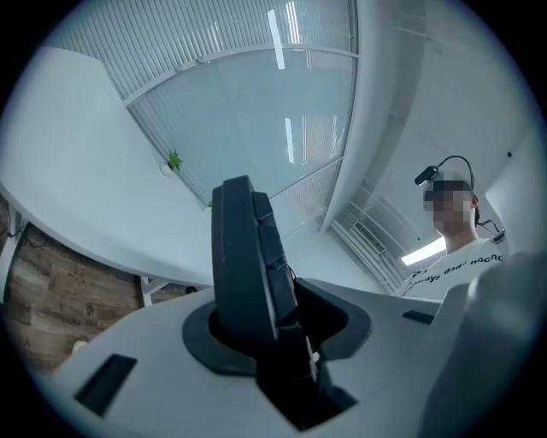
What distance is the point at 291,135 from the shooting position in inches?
33.43

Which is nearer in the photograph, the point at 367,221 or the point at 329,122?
the point at 329,122

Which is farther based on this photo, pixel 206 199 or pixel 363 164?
pixel 363 164

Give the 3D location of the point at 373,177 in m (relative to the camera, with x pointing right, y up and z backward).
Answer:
(1.979, 0.792, -2.153)

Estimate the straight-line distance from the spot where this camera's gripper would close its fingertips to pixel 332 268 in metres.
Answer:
3.25

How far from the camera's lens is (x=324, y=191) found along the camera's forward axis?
1749 mm

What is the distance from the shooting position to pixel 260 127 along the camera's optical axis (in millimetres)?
697

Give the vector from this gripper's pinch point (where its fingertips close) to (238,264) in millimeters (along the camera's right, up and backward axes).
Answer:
(-28, 27, 42)

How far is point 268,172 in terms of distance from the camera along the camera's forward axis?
98.6cm

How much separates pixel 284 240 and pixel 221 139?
73.78 inches

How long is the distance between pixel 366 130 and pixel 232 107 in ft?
5.21

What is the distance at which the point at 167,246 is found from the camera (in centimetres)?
28.3

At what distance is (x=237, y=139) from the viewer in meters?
0.68

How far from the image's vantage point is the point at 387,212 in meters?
2.15

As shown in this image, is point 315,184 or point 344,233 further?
point 344,233

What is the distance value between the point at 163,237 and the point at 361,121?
184.9 cm

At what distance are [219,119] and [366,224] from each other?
3.45 metres

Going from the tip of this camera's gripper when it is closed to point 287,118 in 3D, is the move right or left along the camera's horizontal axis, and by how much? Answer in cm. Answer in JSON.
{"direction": "right", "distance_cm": 8.2}

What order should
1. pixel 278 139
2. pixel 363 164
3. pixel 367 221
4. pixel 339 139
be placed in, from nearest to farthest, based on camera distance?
pixel 278 139
pixel 339 139
pixel 363 164
pixel 367 221

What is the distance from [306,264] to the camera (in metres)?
2.88

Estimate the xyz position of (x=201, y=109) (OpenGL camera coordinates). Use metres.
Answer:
(-0.349, 0.514, -0.463)

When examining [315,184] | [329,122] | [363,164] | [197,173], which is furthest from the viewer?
[363,164]

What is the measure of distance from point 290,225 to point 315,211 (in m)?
0.55

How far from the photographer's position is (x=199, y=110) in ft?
1.51

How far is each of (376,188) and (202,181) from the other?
280.0 centimetres

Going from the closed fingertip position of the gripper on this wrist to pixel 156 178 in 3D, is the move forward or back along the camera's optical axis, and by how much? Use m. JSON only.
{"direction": "forward", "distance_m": 0.271}
